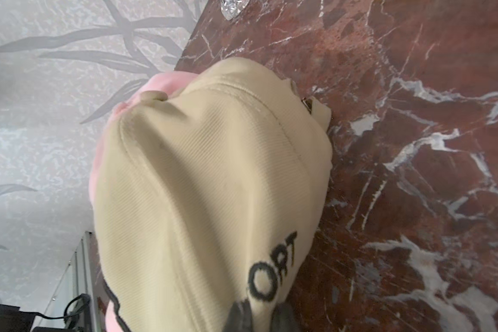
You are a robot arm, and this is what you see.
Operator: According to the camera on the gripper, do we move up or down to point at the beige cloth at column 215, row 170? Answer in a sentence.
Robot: To point right at the beige cloth, the image-frame shift for the gripper is up.
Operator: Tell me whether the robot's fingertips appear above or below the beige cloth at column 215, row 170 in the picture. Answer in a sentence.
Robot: In the picture, the robot's fingertips are below the beige cloth at column 215, row 170.
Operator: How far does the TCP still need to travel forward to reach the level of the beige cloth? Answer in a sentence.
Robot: The fingertips would come level with the beige cloth after a forward move of 3.7 centimetres.
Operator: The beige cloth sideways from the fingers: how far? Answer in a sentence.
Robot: The lateral move that lines the hand up with the beige cloth is 1.8 centimetres left.
